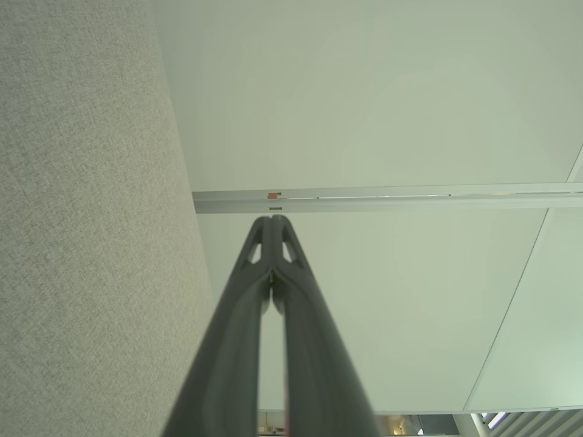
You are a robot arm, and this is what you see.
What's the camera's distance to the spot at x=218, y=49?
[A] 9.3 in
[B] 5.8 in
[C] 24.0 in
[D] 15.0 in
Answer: [C]
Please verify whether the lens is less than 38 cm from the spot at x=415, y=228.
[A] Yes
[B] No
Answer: [B]
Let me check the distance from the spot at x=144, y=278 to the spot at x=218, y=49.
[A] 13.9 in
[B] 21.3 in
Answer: [B]
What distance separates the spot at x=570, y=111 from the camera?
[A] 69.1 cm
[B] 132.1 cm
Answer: [A]
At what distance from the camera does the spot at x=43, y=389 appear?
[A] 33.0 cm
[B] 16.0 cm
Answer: [B]
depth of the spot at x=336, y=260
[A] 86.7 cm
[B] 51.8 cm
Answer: [A]
